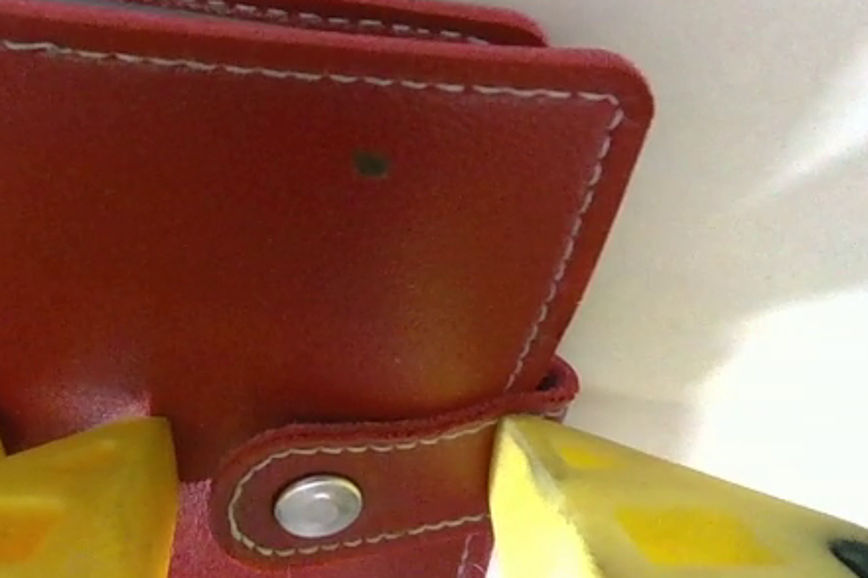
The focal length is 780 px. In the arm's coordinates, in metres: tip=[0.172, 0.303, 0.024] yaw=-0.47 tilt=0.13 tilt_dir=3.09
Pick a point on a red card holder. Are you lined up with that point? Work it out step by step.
Red card holder: at (214, 219)
Where the gripper would land: (336, 456)
Offset right in the image: about -0.011 m
Offset up in the image: about 0.036 m
Image right, in the arm's axes = (cos(yaw), sin(yaw)) = (cos(-0.47), sin(-0.47)) = (0.892, -0.453)
Image up, in the arm's axes = (-sin(yaw), cos(yaw)) = (0.453, 0.892)
Move = offset right * image right + offset up * image up = -0.011 * (0.892, -0.453) + 0.036 * (0.453, 0.892) = (0.006, 0.037) m
New position = tip + move = (0.172, 0.303) + (0.006, 0.037) = (0.178, 0.340) m
Distance to move = sqrt(0.006^2 + 0.037^2) = 0.037 m
Lined up (within 0.02 m)? 0.037 >= 0.02, so no
